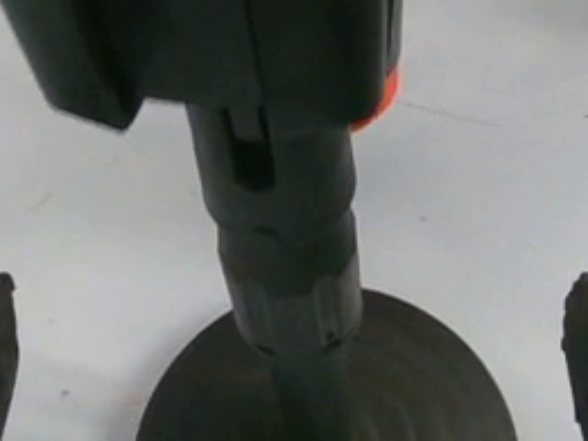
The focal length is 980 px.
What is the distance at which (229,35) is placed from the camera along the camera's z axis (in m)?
0.088

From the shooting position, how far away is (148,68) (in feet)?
0.310

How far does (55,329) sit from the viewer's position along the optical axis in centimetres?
31.5

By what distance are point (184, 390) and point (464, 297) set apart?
92mm

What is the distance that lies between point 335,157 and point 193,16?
5.4cm

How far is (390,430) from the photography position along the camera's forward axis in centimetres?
28.2

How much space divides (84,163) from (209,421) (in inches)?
4.35

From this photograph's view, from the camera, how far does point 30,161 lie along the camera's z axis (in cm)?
34.9

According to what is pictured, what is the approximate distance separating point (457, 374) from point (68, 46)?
222mm

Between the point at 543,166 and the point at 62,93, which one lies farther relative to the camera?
the point at 543,166

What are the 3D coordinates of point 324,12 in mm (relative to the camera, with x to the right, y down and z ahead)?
(3, -18, 83)

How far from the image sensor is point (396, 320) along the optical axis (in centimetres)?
30.1

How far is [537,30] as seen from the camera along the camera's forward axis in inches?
14.25

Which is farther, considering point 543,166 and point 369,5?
point 543,166

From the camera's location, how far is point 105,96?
3.82 inches

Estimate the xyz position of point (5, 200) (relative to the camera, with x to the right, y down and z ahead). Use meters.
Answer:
(-0.101, -0.007, 0.341)

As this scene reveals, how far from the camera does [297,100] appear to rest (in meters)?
0.095

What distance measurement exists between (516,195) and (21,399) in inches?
6.81

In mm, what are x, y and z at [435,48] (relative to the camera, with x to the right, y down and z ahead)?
(53, -64, 361)
